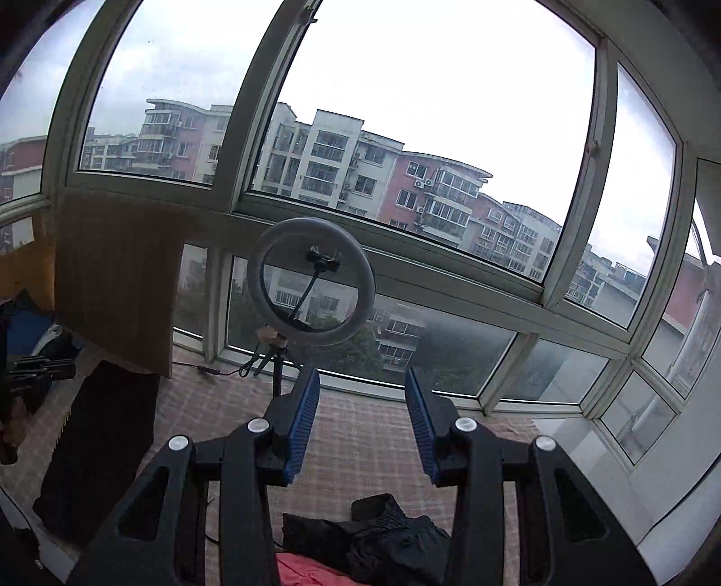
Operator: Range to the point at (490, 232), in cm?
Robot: 65.1
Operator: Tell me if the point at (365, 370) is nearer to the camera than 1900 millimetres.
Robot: yes
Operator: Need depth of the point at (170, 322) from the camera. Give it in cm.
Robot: 54.6
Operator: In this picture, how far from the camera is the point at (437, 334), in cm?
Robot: 75.8
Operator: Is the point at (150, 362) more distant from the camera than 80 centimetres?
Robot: no
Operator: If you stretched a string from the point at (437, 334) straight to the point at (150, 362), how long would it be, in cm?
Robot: 78.7
